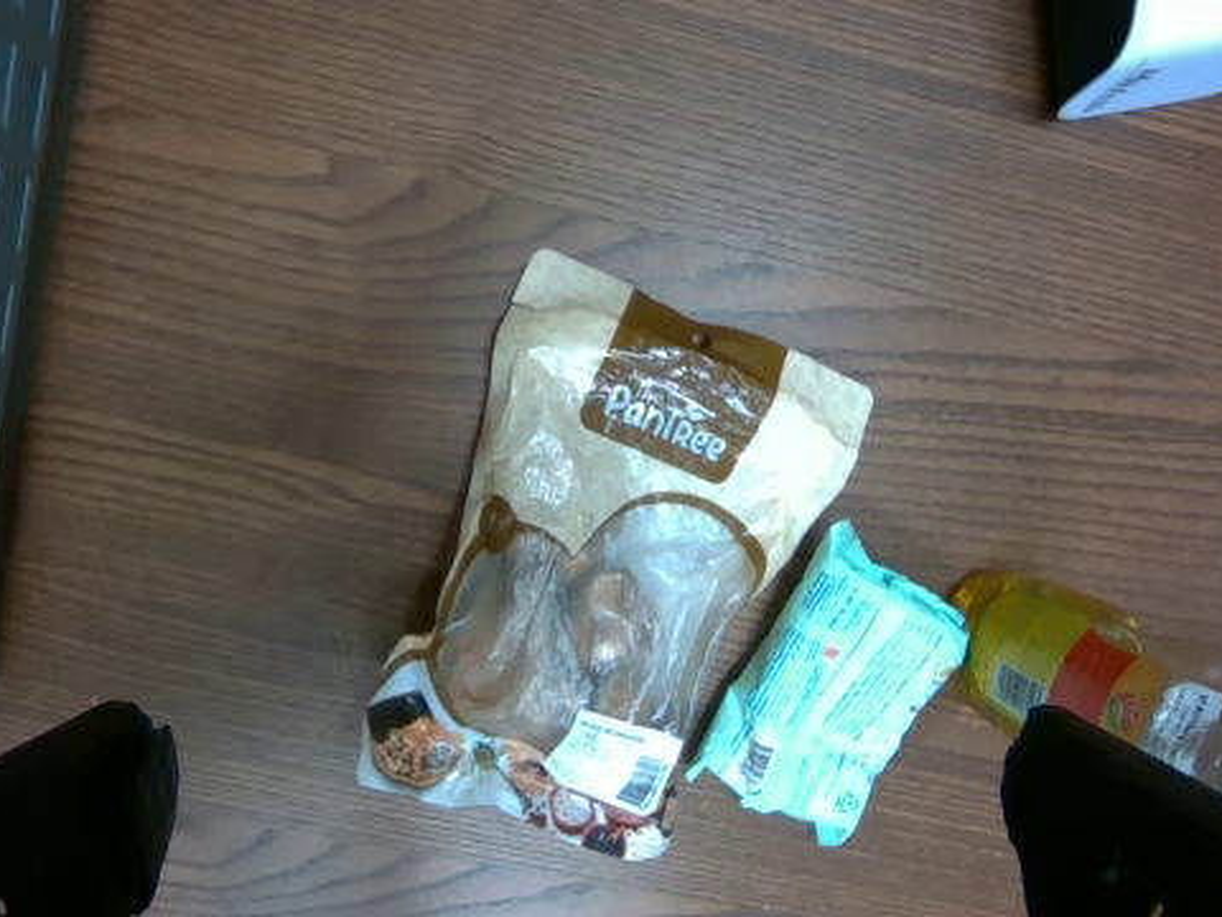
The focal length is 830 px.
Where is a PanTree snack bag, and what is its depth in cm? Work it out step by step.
Location: (619, 551)
Edges: (504, 811), (705, 324)
Size in pixels = √((705 − 504)² + (811 − 324)²) = 527 px
Physical size ≈ 21.4 cm
Distance from the camera = focal length × physical size ÷ size in pixels = 830 × 21.4 ÷ 527 = 33.7 cm
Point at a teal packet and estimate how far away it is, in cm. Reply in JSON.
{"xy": [833, 686], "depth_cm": 34.0}
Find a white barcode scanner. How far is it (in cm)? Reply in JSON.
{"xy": [1195, 52], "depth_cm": 29.5}
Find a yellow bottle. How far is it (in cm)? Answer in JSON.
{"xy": [1080, 668], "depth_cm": 29.0}
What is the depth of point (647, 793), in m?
0.331
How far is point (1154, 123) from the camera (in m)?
0.352
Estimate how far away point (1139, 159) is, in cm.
35.4
